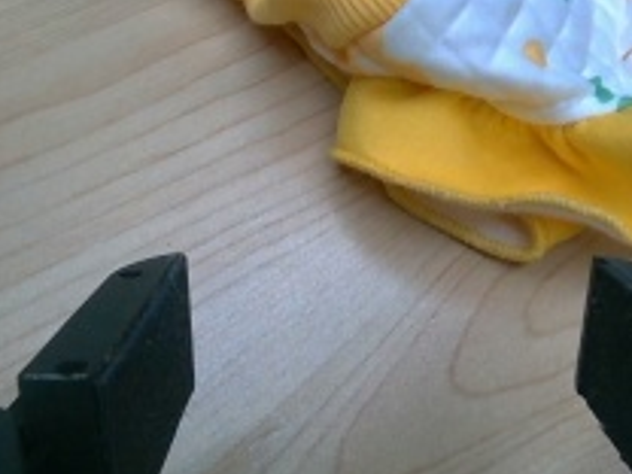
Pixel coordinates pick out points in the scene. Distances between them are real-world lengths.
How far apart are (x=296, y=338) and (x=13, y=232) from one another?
65 mm

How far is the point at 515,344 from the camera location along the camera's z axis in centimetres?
13.5

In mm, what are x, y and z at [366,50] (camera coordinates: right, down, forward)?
(11, -39, 140)

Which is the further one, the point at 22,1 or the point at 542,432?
the point at 22,1

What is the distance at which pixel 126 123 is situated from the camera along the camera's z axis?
0.526 feet

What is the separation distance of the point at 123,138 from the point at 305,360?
7.0 cm

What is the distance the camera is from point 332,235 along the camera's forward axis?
0.481 ft

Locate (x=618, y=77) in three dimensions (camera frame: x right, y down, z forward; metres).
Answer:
(0.069, -0.036, 0.151)

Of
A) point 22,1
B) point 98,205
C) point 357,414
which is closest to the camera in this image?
point 357,414

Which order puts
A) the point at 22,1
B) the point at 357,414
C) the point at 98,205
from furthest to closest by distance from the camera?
the point at 22,1, the point at 98,205, the point at 357,414

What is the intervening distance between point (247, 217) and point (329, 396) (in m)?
0.045

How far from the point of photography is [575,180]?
0.144 meters

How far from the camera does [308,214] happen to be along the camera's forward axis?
14.9 centimetres

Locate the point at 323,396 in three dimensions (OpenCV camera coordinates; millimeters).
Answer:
(2, 31, 127)

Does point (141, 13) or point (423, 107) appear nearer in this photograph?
point (423, 107)

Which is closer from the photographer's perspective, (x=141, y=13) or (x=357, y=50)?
(x=357, y=50)

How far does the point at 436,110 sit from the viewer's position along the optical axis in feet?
0.466

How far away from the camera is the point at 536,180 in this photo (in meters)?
0.144

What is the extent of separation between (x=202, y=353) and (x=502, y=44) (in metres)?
0.087

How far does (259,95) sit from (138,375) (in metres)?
0.108

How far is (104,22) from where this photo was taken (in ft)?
0.588

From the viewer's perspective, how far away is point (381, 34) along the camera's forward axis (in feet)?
0.441

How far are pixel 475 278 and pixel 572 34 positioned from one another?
59 millimetres
